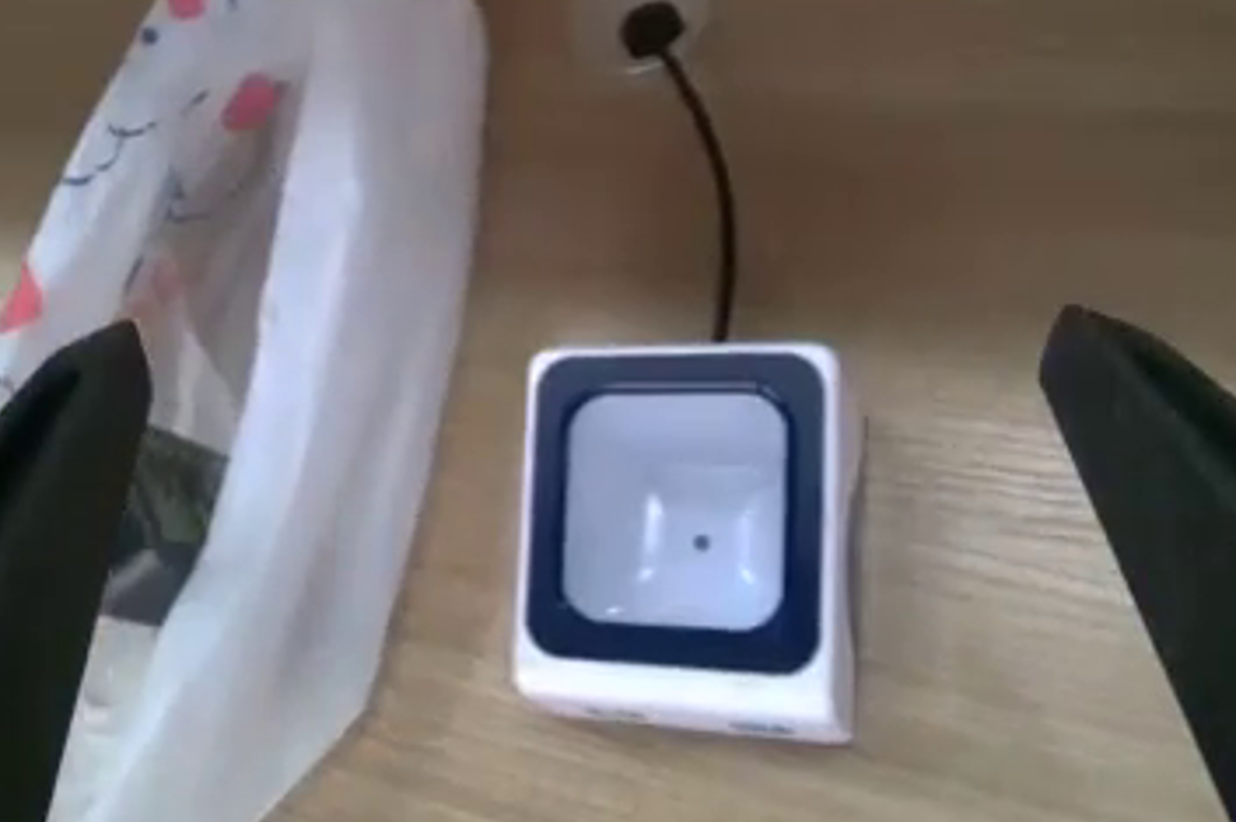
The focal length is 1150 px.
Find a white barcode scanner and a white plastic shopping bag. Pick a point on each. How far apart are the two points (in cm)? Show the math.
White barcode scanner: at (691, 540), depth ≈ 32.4 cm
White plastic shopping bag: at (302, 278), depth ≈ 37.3 cm
Difference across the image ≈ 14.3 cm
Depth difference = 37.3 - 32.4 = 4.9 cm
Straight-line distance = √(difference across the image² + depth difference²) = √(14.3² + 4.9²) = 15.1 cm
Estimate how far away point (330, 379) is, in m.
0.381
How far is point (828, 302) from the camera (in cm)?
39.3
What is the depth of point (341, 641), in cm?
40.8
